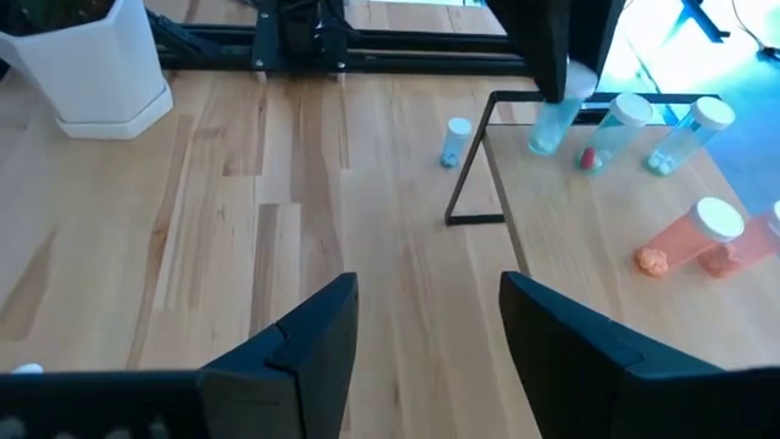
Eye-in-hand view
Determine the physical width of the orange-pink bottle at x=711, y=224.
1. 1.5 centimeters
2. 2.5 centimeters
2
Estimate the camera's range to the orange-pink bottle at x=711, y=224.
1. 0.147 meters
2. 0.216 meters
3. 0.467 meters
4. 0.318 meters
2
